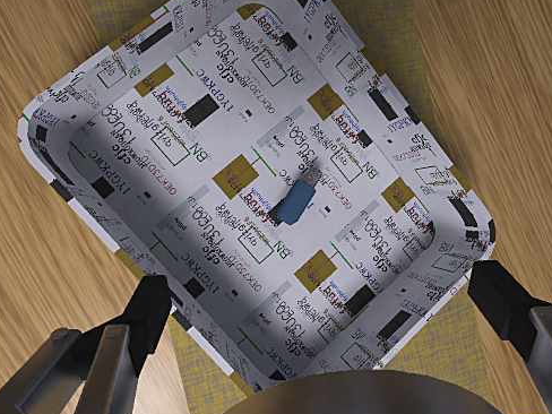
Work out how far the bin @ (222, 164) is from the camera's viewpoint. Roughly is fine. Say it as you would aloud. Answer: Twenty-nine centimetres.
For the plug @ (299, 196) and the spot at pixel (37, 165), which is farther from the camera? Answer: The plug @ (299, 196).
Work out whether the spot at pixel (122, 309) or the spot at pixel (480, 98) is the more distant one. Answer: The spot at pixel (480, 98).
